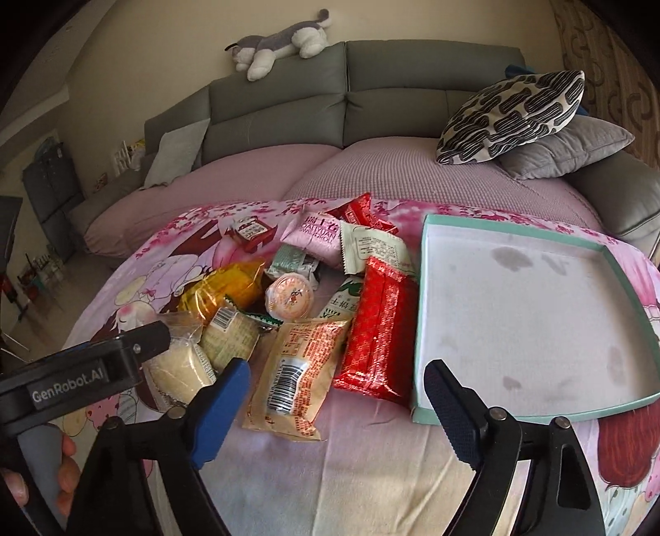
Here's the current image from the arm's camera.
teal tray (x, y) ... (429,313)
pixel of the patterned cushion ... (515,111)
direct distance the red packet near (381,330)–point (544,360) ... 14.9 centimeters
